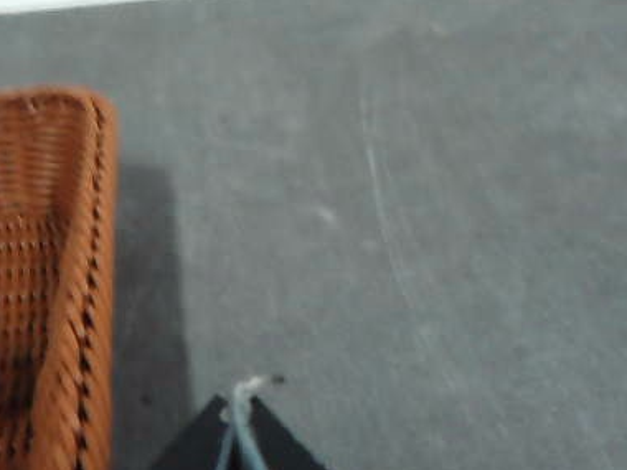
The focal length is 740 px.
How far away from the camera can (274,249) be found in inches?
14.30

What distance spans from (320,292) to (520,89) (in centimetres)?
24.7

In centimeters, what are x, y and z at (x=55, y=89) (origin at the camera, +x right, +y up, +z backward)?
(-12.6, 7.1, -35.8)

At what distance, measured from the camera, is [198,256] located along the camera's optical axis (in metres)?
0.36

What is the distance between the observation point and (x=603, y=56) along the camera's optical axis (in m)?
0.55

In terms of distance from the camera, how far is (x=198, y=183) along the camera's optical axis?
416 millimetres

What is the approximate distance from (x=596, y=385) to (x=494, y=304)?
0.181 ft

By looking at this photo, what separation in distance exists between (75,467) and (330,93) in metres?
0.37

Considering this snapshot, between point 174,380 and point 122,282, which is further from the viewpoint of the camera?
point 122,282

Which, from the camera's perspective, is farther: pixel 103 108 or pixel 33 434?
pixel 103 108

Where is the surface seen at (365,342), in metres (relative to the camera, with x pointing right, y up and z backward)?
(0.021, -0.045, -0.309)

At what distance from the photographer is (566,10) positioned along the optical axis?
635 millimetres

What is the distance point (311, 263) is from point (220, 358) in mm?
75

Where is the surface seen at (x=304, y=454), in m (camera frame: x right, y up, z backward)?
(-0.001, -0.031, -0.104)

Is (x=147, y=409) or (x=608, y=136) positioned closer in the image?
(x=147, y=409)

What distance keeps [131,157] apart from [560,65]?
0.30 meters

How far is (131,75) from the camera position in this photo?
54.5cm

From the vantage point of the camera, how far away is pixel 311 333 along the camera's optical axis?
0.31 metres

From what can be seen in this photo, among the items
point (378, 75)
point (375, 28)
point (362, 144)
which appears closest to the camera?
point (362, 144)

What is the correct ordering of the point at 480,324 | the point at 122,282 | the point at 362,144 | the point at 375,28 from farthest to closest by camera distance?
the point at 375,28 → the point at 362,144 → the point at 122,282 → the point at 480,324

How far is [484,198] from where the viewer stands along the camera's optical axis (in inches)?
15.75

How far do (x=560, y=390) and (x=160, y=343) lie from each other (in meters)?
0.16

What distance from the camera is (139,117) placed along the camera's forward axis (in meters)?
0.49
